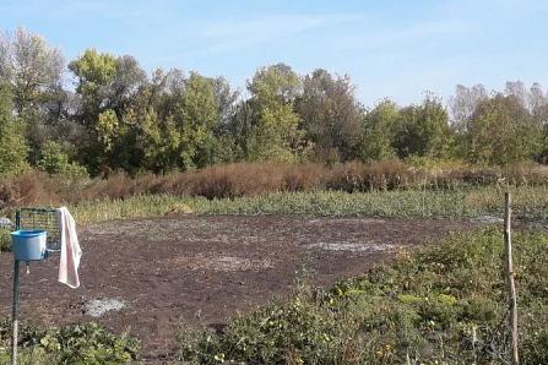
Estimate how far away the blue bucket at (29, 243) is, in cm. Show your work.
Edge pixels: (10, 245), (46, 245)
True size ≈ 23.5 cm
Size in the image = 46 - 10 = 36 px
Focal length ≈ 680 px
Distance from the camera = focal length × true size / size in the image = 680 × 23.5 / 36 = 443.9 cm
